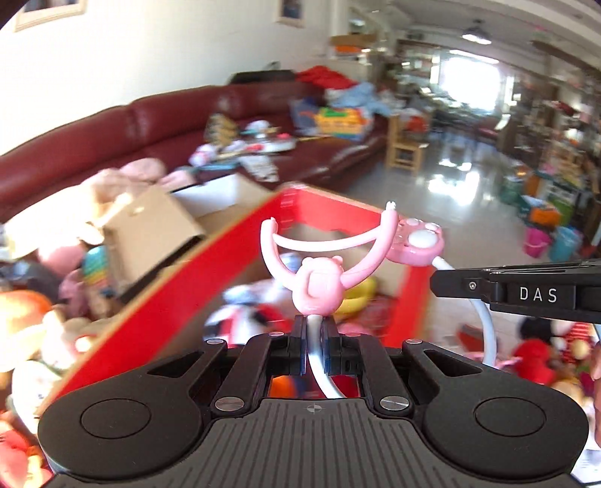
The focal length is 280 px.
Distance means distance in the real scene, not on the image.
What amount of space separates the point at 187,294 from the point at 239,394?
0.285 meters

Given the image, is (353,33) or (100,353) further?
(353,33)

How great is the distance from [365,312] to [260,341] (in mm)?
385

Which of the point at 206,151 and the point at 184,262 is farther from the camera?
the point at 206,151

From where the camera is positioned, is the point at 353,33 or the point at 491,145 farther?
the point at 491,145

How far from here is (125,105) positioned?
1.084 metres

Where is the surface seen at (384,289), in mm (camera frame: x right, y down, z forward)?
(131, 63, 499)

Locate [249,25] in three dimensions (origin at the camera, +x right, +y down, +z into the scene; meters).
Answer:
(-0.505, -1.836, 1.636)

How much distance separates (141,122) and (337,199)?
1313mm

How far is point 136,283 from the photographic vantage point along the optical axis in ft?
1.566

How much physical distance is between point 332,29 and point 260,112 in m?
1.953

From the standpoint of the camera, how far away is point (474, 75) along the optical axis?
3676mm

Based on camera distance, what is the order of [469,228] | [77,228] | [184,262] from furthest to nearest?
[469,228] > [77,228] > [184,262]

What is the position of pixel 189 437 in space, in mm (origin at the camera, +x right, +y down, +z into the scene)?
(-26, 39, 46)

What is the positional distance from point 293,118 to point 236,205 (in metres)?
1.525

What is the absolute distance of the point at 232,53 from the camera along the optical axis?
164.9 cm

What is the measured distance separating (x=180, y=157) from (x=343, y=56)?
2.544m

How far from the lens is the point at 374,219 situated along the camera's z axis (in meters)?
0.429

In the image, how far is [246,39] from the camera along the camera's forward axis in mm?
1697

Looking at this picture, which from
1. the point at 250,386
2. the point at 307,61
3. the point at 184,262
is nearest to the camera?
the point at 250,386

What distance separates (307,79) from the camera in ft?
7.822

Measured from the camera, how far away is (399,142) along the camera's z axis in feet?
8.562

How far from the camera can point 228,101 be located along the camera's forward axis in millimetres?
1601
